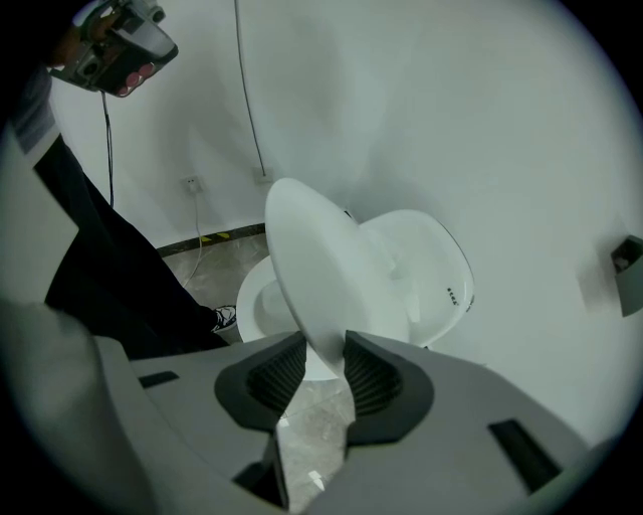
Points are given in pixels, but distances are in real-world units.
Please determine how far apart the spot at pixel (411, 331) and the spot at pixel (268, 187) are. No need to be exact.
I get 86 cm.
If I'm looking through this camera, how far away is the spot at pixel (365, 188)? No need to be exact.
91 cm, roughly.
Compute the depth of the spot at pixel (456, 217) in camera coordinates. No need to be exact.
Roughly 48 cm.
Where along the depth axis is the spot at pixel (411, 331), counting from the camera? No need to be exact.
The spot at pixel (411, 331) sits about 36 cm away.
